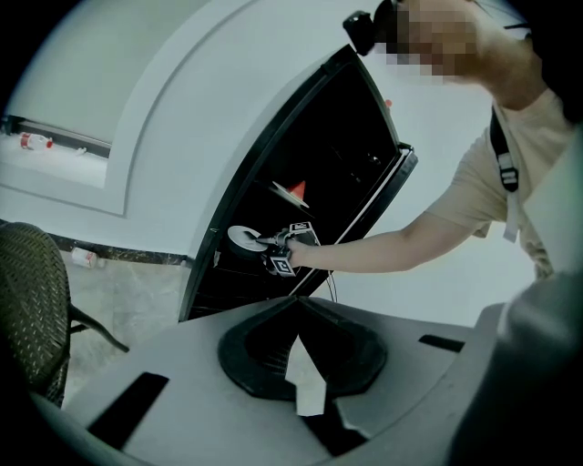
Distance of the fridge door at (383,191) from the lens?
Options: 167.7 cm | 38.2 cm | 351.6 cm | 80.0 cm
38.2 cm
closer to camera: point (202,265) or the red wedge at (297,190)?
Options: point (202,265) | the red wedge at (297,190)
point (202,265)
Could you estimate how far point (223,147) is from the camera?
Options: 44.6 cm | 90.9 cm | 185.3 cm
44.6 cm
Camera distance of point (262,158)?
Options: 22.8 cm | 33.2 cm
22.8 cm
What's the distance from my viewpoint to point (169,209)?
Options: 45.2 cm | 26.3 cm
45.2 cm
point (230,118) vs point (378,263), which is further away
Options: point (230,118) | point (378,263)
point (230,118)
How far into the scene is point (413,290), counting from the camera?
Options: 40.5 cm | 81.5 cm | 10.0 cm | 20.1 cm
40.5 cm
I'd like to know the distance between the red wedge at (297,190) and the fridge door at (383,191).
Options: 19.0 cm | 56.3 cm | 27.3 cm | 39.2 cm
27.3 cm
